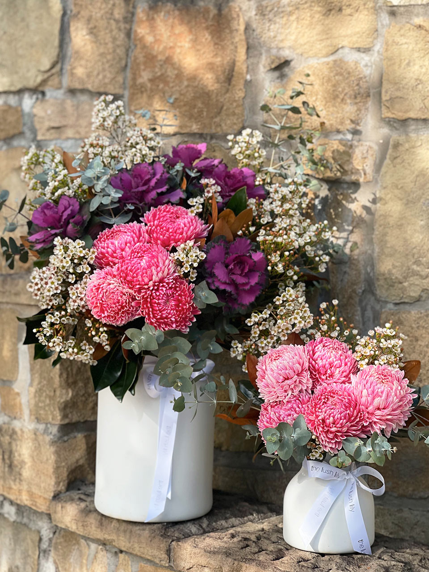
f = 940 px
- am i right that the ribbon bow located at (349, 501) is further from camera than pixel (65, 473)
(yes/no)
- No
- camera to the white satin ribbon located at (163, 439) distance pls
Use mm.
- 1532 millimeters
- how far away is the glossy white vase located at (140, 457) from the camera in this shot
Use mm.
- 1554 millimeters
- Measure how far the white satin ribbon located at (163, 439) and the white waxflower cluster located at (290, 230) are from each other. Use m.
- 0.399 meters
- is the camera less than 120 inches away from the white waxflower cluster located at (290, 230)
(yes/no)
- Yes
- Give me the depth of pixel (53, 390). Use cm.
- 177.7 centimeters
